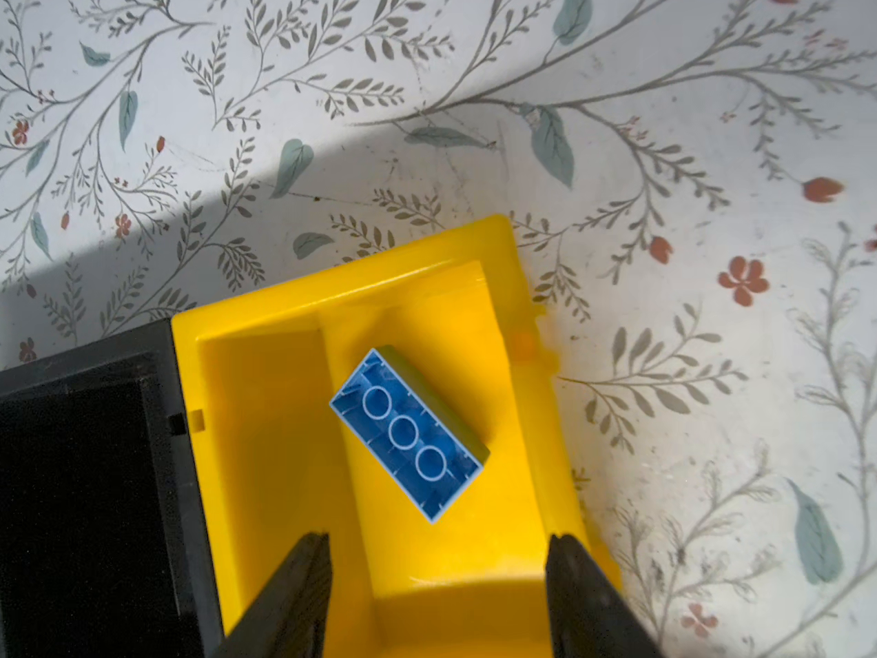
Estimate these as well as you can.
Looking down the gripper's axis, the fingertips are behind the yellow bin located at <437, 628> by 2.4in.
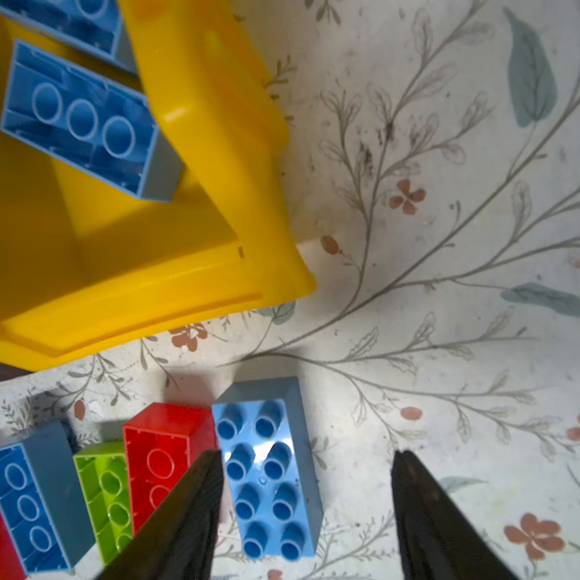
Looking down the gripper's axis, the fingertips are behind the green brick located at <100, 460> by 1.8in.
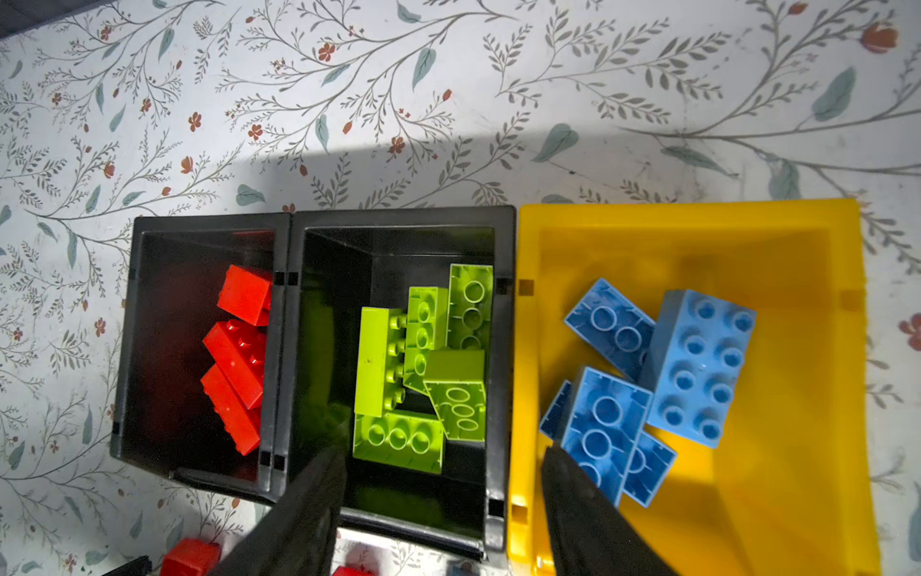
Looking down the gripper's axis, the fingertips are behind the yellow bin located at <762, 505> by 1.1in.
